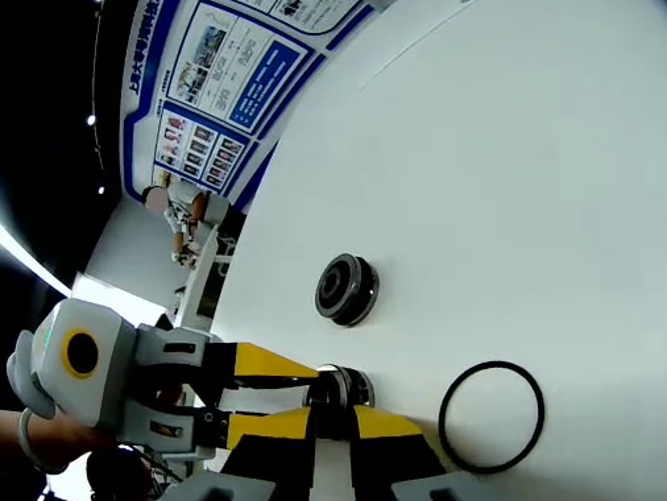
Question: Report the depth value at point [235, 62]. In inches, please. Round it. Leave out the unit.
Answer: 73

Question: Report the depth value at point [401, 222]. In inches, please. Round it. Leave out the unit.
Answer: 7

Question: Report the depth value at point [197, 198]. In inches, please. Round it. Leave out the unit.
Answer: 84

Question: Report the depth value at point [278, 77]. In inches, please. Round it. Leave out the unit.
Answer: 78

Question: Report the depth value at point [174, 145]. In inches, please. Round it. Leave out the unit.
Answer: 107

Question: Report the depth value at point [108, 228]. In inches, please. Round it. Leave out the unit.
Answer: 133

